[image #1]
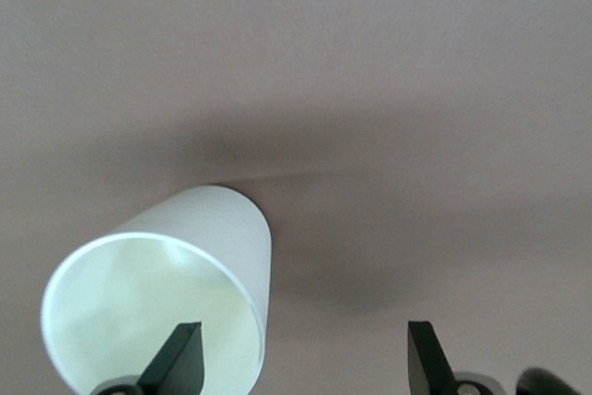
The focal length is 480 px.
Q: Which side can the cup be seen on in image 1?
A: left
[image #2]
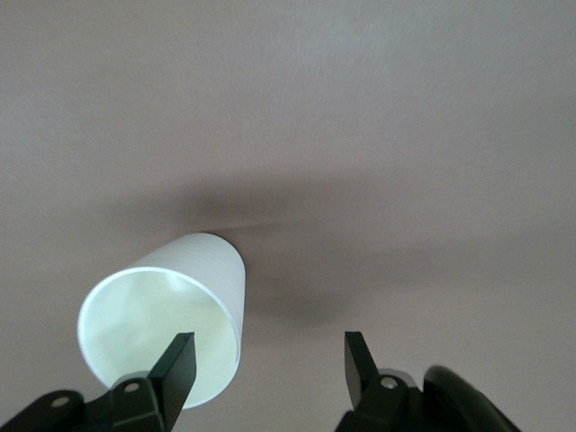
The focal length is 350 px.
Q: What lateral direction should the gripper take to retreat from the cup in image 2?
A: right
